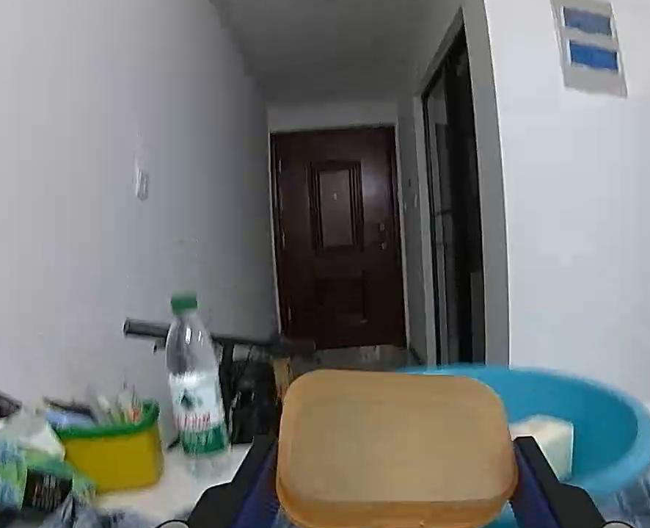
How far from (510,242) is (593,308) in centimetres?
45.8

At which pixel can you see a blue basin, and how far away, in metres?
(601, 456), 0.348 metres

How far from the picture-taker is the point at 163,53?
1536mm

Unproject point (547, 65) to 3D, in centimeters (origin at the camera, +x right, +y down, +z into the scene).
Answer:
(86.8, -85.2, 156.6)

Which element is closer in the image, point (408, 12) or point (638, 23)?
point (638, 23)

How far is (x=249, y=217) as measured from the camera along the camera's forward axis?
129.72 inches

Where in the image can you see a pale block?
(546, 438)

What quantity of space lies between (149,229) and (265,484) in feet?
4.887

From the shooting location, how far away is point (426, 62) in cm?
282.7

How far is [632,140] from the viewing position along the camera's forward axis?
1549 mm

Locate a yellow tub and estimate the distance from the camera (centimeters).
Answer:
[114,449], 44.9 centimeters

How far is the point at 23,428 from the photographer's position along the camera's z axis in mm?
375

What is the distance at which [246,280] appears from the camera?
118.27 inches

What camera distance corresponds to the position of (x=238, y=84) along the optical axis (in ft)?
9.800

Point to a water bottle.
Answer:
(194, 382)

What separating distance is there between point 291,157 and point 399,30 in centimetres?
191.4

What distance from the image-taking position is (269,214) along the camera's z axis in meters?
4.287

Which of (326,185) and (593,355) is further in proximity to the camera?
(326,185)

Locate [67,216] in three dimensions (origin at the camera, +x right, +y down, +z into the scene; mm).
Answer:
(-614, -131, 941)

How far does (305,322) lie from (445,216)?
78.28 inches

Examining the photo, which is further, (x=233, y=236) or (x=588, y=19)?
(x=233, y=236)
